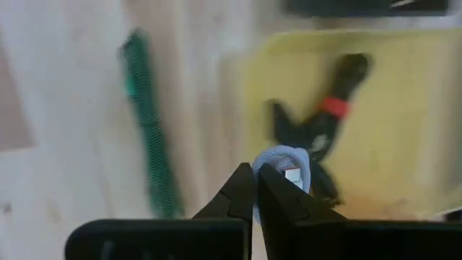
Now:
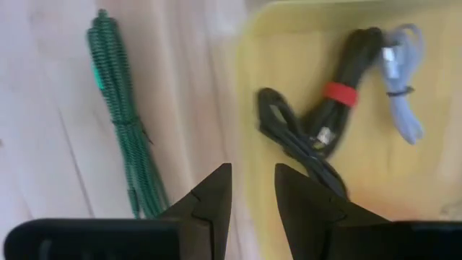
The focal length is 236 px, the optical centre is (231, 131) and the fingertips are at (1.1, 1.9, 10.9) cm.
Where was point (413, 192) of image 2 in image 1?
[394, 191]
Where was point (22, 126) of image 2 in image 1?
[55, 127]
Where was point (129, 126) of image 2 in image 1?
[154, 129]
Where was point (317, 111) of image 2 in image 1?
[314, 120]
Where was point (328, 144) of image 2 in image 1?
[323, 149]
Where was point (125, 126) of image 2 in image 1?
[151, 128]
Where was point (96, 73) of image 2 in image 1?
[128, 83]
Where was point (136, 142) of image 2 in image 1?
[159, 143]
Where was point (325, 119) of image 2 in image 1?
[320, 128]
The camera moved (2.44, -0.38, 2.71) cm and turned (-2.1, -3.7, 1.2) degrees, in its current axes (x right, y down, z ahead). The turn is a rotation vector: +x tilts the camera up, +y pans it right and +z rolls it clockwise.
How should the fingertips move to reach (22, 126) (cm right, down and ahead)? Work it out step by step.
Match in image 1: (55, 127)
Lens distortion: small
Corrected for the turn = (55, 127) rotated by (2.1, 3.7, -1.2) degrees = (77, 122)
Disparity in x = 77 - 22 = 55 px
Pixels from centre = 77 - 231 = -154 px
Depth = (focal length * move right - pixels from centre * move ahead) / disparity = (236 * 2.44 - (-154) * 2.71) / 55 = (575.84 - (-417.34)) / 55 = 993.18 / 55 = 18.1 cm
Right of the camera: about -16.3 cm
Down from the camera: about -0.4 cm
From the fingertips = (right, down, depth) - fingertips = (-16.3, -0.4, 18.1) - (1.1, 1.9, 10.9) = (-17.4, -2.3, 7.2) cm
Would closing now pinch that exact spot? no
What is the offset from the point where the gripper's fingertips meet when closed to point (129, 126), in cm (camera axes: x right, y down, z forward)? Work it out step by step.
Match in image 1: (154, 129)
Lens distortion: small
Corrected for the turn = (154, 129) rotated by (2.1, 3.7, -1.2) degrees = (170, 122)
Disparity in x = 170 - 129 = 41 px
Pixels from centre = 170 - 231 = -61 px
Depth = (focal length * move right - pixels from centre * move ahead) / disparity = (236 * 2.44 - (-61) * 2.71) / 41 = (575.84 - (-165.31)) / 41 = 741.15 / 41 = 18.1 cm
Right of the camera = (x - centre x) * depth / focal length = (129 - 231) * 18.1 / 236 = -7.8 cm
Down from the camera = (y - centre y) * depth / focal length = (126 - 131) * 18.1 / 236 = -0.4 cm
From the fingertips = (right, down, depth) - fingertips = (-7.8, -0.4, 18.1) - (1.1, 1.9, 10.9) = (-8.9, -2.3, 7.2) cm
Would closing now pinch that exact spot? no
